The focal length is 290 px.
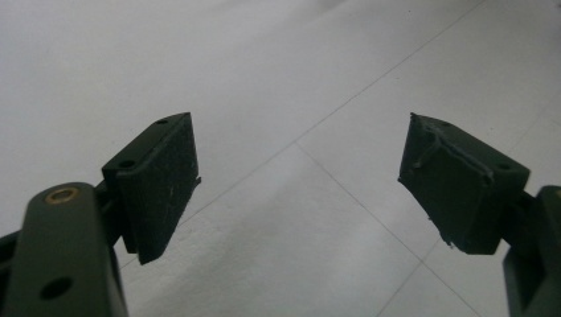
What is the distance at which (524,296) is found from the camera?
0.061 m

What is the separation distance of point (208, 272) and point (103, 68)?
6.10 inches

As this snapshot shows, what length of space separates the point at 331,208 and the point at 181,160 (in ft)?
0.280

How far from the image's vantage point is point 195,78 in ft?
0.629

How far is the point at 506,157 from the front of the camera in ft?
0.245

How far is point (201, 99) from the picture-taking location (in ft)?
0.600

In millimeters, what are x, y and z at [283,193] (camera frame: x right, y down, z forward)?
(3, 19, 153)

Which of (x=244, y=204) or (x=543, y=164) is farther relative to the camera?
(x=543, y=164)

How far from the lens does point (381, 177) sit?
16.2cm

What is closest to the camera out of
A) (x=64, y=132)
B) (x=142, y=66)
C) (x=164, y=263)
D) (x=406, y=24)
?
(x=164, y=263)

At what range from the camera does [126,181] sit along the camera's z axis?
7.1cm

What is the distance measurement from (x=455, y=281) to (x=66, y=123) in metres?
0.226

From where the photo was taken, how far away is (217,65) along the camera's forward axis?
19.9 centimetres

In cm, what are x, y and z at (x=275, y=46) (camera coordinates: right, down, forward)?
(-0.2, -8.3, 21.2)

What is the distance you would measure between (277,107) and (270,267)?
97mm

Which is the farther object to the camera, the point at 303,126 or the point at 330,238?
the point at 303,126

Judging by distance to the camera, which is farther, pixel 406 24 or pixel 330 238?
pixel 406 24

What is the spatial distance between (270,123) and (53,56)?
15.8 cm

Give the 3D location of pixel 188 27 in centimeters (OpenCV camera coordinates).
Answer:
(-6.9, -10.1, 21.8)

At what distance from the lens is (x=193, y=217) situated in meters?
0.144

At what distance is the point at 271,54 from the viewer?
0.208 metres

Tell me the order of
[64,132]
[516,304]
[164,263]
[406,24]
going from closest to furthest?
1. [516,304]
2. [164,263]
3. [64,132]
4. [406,24]

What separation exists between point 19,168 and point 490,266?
9.74 inches
